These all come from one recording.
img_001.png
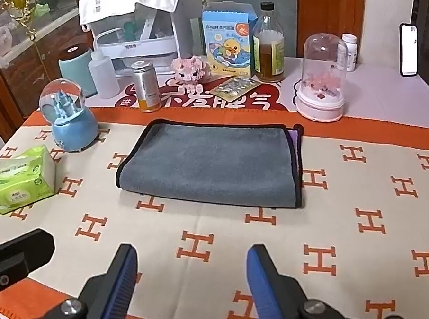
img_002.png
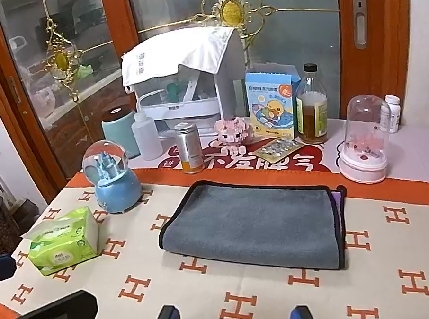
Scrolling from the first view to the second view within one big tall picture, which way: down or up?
up
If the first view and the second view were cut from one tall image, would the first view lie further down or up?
down
